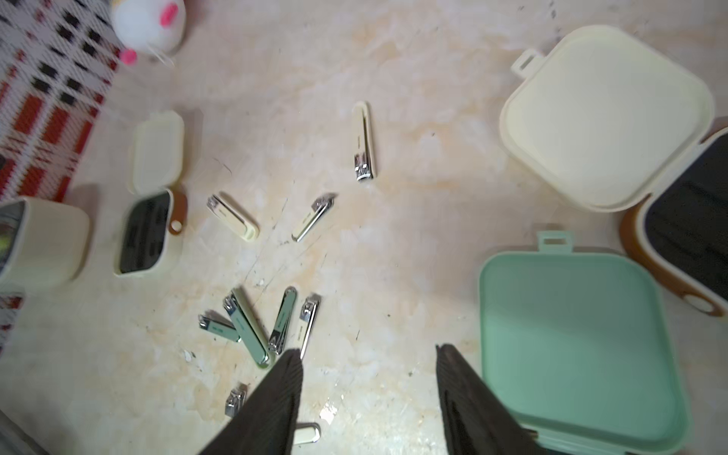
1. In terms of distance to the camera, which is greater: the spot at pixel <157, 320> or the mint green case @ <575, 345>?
The spot at pixel <157, 320>
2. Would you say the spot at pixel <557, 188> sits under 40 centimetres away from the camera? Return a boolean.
True
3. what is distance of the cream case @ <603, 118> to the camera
Approximately 19.0 centimetres
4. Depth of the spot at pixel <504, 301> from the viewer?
Approximately 20.0 centimetres
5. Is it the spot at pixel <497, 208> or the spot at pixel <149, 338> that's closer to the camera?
The spot at pixel <497, 208>
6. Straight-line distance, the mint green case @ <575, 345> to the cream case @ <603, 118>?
Approximately 15.6 centimetres
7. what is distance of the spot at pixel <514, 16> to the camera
Approximately 26.7 centimetres
